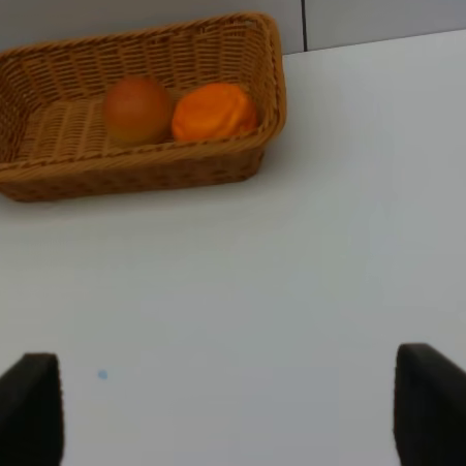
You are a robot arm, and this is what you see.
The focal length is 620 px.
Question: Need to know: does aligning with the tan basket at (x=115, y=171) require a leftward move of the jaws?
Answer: yep

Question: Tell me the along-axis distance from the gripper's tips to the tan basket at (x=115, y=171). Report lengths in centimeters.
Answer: The tan basket at (x=115, y=171) is 38.9 cm ahead.

